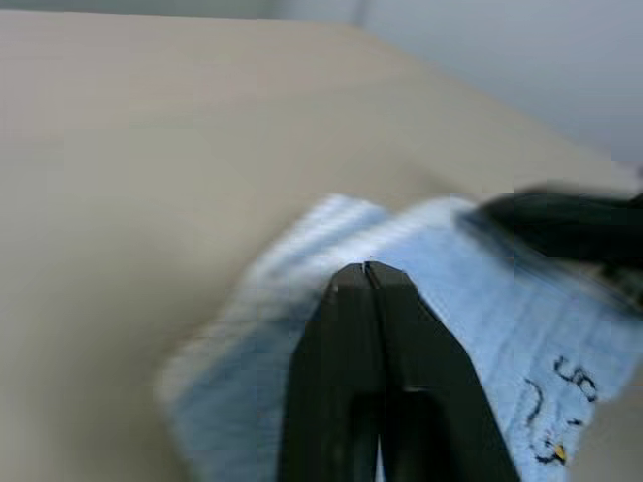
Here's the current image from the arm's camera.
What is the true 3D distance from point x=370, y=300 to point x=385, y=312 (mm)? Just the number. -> 5
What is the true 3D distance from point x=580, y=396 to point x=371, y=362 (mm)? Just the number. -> 111
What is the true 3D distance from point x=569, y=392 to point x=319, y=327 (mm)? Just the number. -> 110
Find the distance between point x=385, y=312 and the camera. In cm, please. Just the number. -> 7.0
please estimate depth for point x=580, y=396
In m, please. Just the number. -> 0.131
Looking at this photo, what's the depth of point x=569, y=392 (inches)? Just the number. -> 5.2
